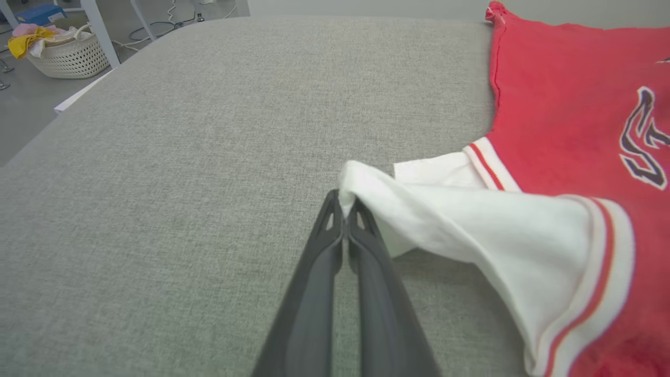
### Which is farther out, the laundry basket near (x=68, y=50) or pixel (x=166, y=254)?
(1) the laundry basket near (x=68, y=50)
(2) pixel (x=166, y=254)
(1) the laundry basket near (x=68, y=50)

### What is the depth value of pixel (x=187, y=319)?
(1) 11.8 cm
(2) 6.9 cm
(1) 11.8 cm

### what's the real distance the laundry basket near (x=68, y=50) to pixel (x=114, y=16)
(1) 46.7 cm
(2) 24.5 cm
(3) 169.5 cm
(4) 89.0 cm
(4) 89.0 cm

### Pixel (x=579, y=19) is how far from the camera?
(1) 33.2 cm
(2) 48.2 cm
(2) 48.2 cm

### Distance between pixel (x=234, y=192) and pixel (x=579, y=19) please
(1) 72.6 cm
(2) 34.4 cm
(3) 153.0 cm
(1) 72.6 cm

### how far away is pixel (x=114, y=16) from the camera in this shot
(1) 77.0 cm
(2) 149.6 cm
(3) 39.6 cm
(2) 149.6 cm

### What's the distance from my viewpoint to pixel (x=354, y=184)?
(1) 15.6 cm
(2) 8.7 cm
(2) 8.7 cm

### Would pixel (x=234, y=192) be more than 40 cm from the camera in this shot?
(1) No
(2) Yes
(1) No

